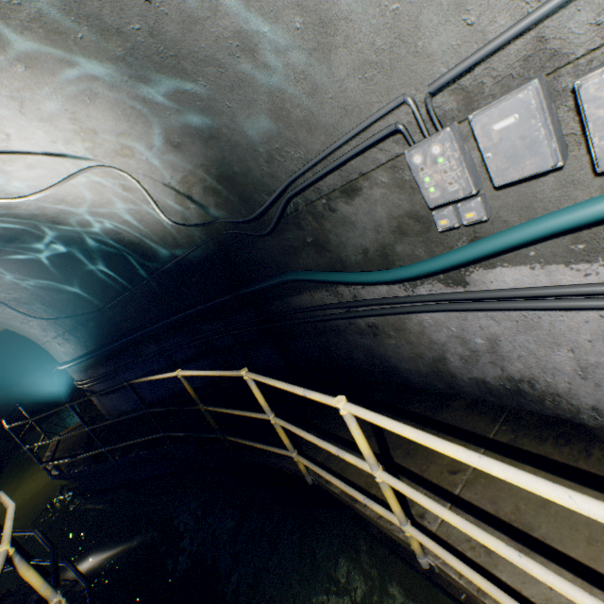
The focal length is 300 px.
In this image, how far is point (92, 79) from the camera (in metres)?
2.11

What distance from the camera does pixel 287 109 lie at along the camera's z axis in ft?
6.97

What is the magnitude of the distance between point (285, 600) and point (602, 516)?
3379 mm

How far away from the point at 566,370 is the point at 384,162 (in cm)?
189

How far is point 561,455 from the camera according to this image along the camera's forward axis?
205 centimetres

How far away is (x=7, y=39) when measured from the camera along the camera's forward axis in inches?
68.2

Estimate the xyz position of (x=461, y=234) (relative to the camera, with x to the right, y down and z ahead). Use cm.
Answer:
(110, -46, 207)

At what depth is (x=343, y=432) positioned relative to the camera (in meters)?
3.21

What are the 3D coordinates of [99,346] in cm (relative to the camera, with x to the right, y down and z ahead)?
(-399, 88, 596)

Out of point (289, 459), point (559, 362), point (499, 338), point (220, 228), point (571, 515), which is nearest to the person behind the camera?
point (571, 515)

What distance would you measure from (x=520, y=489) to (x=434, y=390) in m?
1.19

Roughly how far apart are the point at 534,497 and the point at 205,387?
5.23 meters

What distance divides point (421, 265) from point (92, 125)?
9.58ft

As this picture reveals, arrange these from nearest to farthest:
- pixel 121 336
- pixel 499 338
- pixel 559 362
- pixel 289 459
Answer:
pixel 559 362 → pixel 499 338 → pixel 289 459 → pixel 121 336

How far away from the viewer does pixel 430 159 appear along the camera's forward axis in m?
1.76

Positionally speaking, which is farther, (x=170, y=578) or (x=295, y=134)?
(x=170, y=578)

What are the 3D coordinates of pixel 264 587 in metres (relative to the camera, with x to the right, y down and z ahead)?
(-0.39, 2.98, 3.15)

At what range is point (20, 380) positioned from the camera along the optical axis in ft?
45.2

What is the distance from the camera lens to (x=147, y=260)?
4.68 metres

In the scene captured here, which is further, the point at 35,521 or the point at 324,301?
the point at 35,521

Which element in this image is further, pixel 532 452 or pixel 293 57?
pixel 532 452

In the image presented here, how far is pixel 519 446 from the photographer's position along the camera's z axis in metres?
2.23

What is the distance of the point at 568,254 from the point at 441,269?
0.69 m
